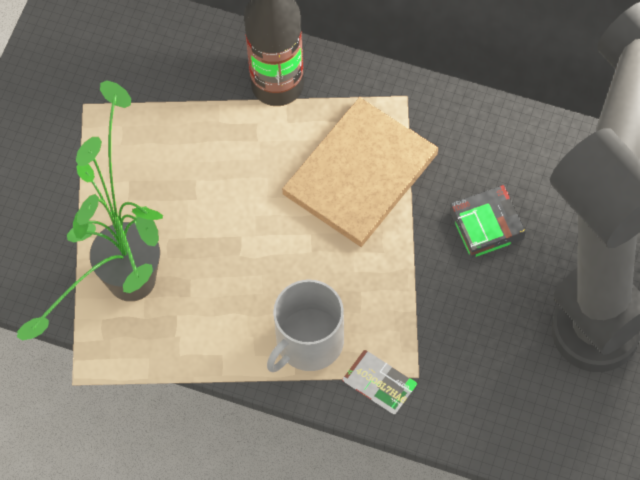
- Could you estimate how far the card near <379, 381> is from the camera, in m? Round it. Return JSON.
- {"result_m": 2.6}
- Depth of the box near <487, 221> from the viewer, in m? Round it. Return JSON.
- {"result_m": 2.6}
- Depth estimate for the mug near <307, 326>, please. Report lengths in m. Round it. Return JSON.
- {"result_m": 2.6}
- Please determine how far apart the card near <379, 381> and the box near <487, 221> are. Report lengths in m. Round it. Return JSON.
- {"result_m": 0.3}
- Estimate the distance between the camera and point <297, 170>. Report lengths in m. Round it. Return JSON.
- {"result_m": 2.7}
- Next, the distance between the mug near <307, 326> and point <485, 181>. Report lengths in m. Round it. Return JSON.
- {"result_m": 0.3}
- What's the camera's distance to point <587, 108>, in m? Round it. Return JSON.
- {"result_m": 3.0}
- what depth is point <175, 271> at
Report lengths in m. Round it. Return JSON.
- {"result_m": 2.6}
